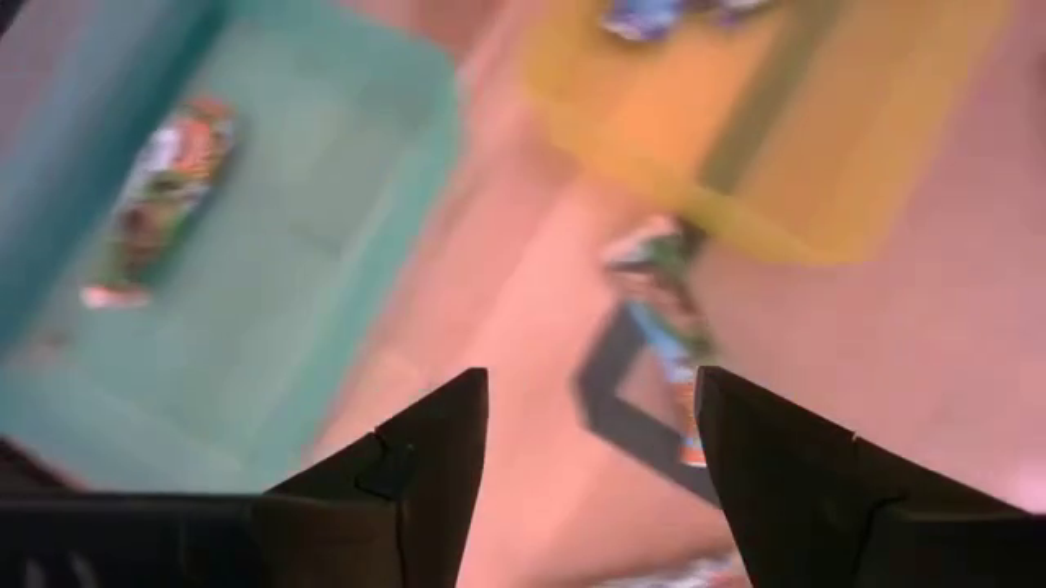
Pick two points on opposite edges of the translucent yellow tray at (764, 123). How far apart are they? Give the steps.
True span ~ 22.0 cm
Edge pixels: (548, 132), (940, 132)
Span in pixels = 940 - 548 = 392 px
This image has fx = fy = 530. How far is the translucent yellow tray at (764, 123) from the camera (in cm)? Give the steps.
Distance = focal length * true span / span in pixels = 530 * 22.0 / 392 = 29.7 cm
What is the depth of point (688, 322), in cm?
28.3
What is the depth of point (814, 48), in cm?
29.7
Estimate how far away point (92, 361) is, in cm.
28.4
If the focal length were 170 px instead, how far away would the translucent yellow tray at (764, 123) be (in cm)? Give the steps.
Distance = focal length * true span / span in pixels = 170 * 22.0 / 392 = 9.5 cm
